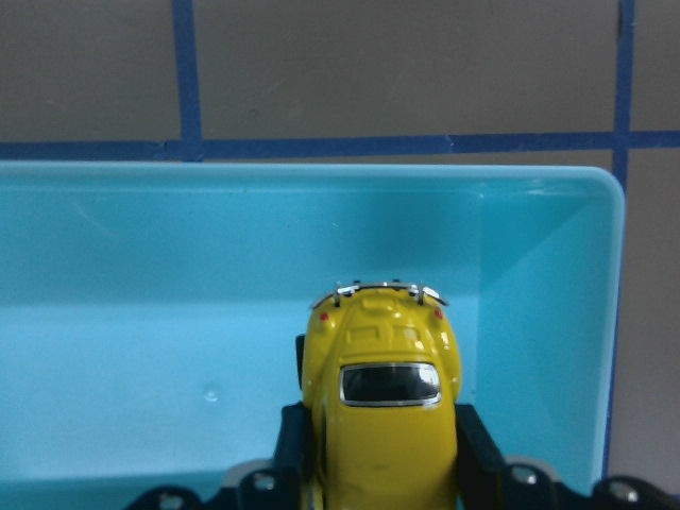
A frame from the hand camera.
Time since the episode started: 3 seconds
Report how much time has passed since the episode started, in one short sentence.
3 seconds have passed since the episode started.
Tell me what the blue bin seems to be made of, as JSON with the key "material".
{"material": "plastic"}
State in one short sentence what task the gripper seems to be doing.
The gripper seems to be picking up a toy from a bin or placing it there.
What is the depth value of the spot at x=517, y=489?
About 10.7 centimetres.
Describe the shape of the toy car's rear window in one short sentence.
The rear window is a wide rectangle with rounded corners.
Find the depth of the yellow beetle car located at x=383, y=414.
The camera is 13.2 centimetres from the yellow beetle car located at x=383, y=414.
